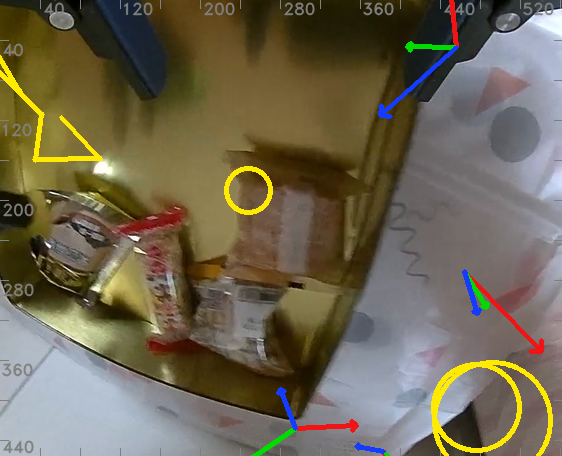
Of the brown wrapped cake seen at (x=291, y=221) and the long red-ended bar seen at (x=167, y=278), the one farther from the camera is the long red-ended bar.
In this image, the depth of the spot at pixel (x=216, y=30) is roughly 17 cm.
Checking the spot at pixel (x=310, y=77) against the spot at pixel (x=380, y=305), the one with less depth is the spot at pixel (x=310, y=77).
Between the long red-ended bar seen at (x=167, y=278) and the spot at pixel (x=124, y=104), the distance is 12 cm.
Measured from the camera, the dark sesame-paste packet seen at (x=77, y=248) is 23 cm away.
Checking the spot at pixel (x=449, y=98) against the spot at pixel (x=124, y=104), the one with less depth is the spot at pixel (x=449, y=98).
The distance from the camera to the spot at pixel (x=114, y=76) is 20 cm.
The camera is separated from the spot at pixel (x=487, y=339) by 24 cm.
